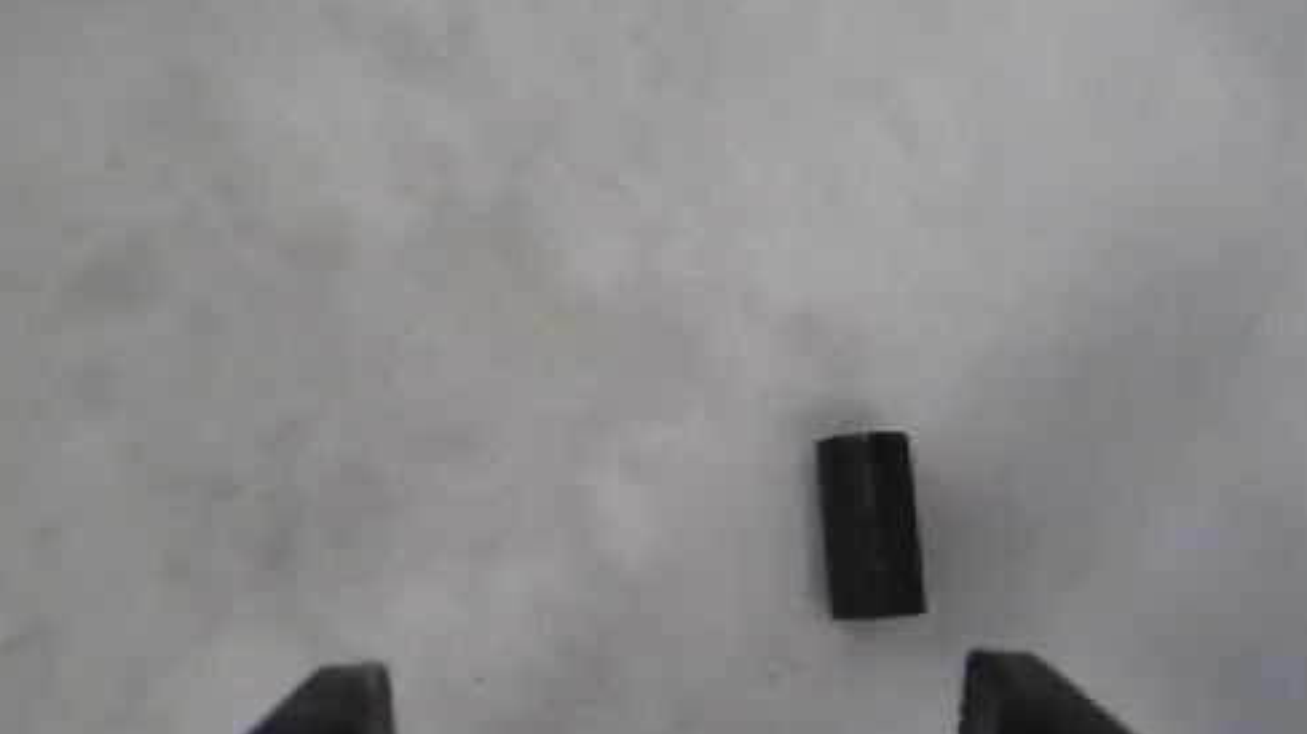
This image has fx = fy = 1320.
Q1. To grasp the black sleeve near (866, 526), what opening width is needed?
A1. Maybe 1.8 centimeters.

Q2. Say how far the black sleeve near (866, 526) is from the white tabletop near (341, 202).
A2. Around 11.8 centimeters.

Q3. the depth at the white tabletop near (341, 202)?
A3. Approximately 25.3 centimeters.

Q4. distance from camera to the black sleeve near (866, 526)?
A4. Roughly 25.5 centimeters.

